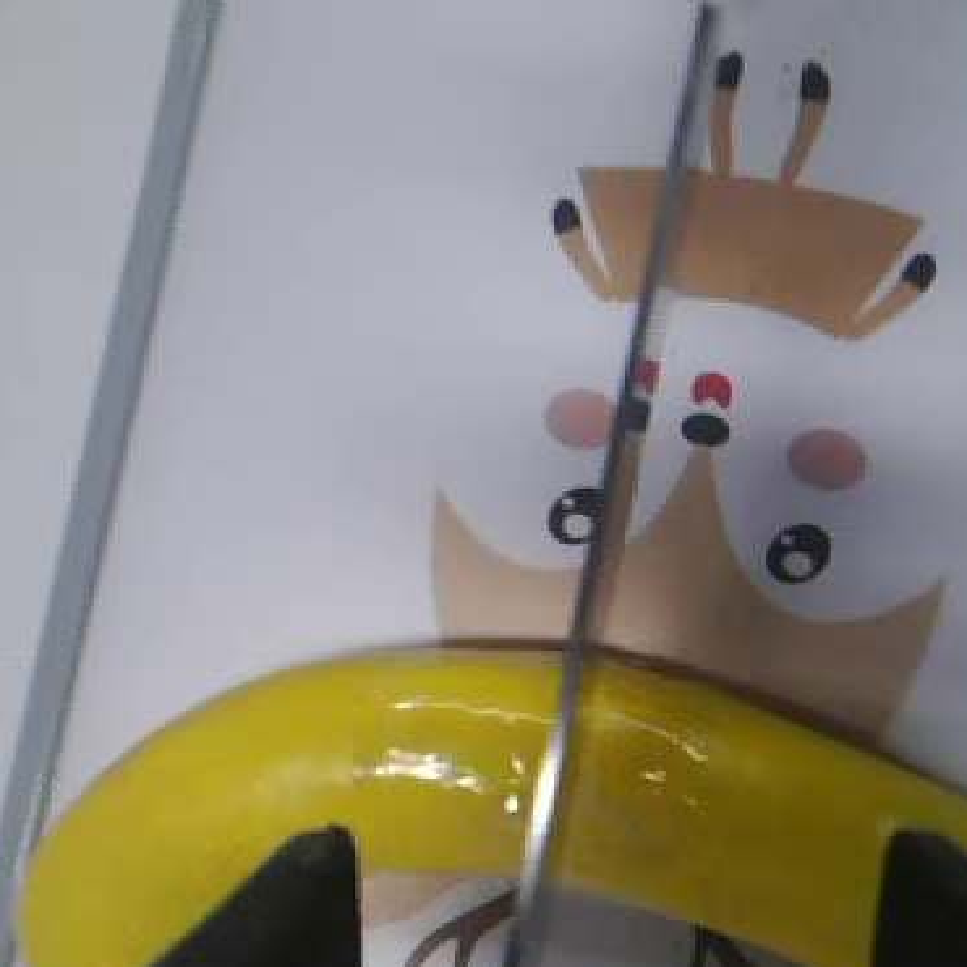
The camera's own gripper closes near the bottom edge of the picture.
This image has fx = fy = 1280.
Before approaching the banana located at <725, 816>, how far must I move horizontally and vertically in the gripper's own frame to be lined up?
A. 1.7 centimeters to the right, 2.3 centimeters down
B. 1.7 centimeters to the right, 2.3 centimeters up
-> A. 1.7 centimeters to the right, 2.3 centimeters down
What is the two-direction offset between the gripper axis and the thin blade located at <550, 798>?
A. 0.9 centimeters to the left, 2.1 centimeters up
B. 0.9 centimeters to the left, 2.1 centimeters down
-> B. 0.9 centimeters to the left, 2.1 centimeters down
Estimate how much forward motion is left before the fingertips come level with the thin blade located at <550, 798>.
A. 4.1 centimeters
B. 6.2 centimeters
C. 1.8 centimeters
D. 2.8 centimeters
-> B. 6.2 centimeters
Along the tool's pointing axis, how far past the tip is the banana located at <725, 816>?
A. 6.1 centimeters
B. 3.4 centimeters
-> A. 6.1 centimeters
